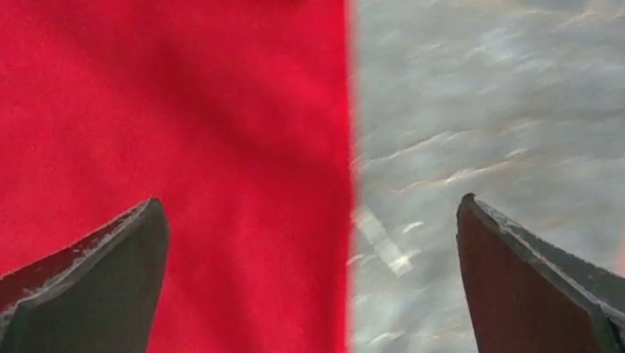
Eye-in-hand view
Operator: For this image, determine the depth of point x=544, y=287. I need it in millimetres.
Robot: about 94 millimetres
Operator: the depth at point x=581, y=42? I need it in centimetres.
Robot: about 32.1 centimetres
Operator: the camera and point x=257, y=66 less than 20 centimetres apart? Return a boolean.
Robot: false
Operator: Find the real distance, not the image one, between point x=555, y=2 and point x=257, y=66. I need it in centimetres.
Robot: about 17.1 centimetres
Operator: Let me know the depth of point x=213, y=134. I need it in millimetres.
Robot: about 304 millimetres
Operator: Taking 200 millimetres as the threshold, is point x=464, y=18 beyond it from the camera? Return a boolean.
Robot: true
